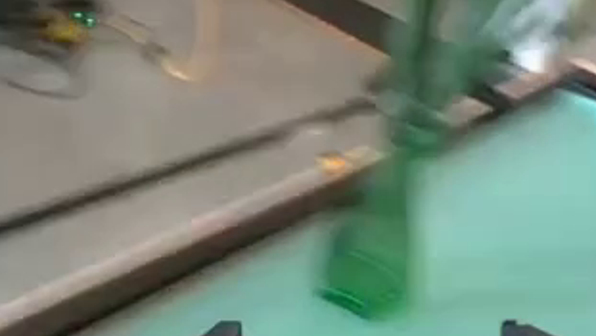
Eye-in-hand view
The camera is separated from point (48, 139) by 1.99m.
Depth-wise, of point (255, 260) and point (22, 290), the nearer is point (255, 260).
The distance from the camera to point (570, 200) is 0.53m.
